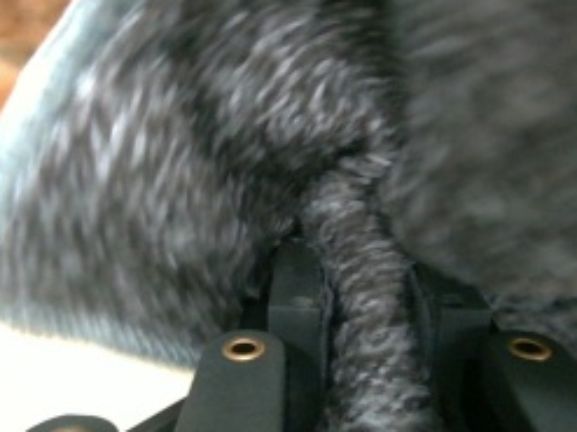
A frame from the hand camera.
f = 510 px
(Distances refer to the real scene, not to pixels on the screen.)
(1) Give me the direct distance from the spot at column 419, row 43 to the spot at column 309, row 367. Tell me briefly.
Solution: About 5.5 centimetres apart.
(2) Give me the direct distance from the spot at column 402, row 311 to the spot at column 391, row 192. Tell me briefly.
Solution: About 2.3 centimetres apart.
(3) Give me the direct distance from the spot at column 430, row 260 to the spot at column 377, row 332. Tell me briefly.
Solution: About 1.9 centimetres apart.
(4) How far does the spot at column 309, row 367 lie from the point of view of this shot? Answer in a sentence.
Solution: Its depth is about 7.5 centimetres.
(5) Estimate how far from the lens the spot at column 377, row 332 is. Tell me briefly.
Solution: Around 8.0 centimetres.
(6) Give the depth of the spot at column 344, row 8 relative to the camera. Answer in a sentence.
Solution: The camera is 8.7 centimetres from the spot at column 344, row 8.
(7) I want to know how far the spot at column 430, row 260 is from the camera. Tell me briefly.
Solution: Depth: 9.0 centimetres.
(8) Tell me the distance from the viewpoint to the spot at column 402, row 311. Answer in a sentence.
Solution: That's 8.2 centimetres.
